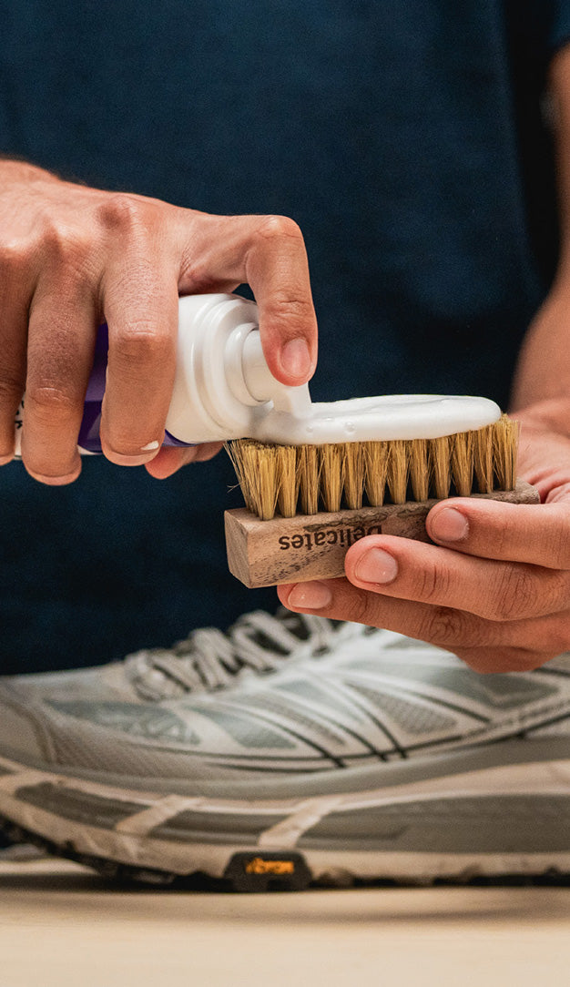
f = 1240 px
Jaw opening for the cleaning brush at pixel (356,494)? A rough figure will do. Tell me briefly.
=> Edge to edge, the cleaning brush at pixel (356,494) spans 0.05 meters.
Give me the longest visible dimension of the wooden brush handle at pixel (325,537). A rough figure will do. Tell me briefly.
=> End to end, the wooden brush handle at pixel (325,537) spans about 0.11 meters.
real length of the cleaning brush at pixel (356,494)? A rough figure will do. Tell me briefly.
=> The length of the cleaning brush at pixel (356,494) is about 0.11 meters.
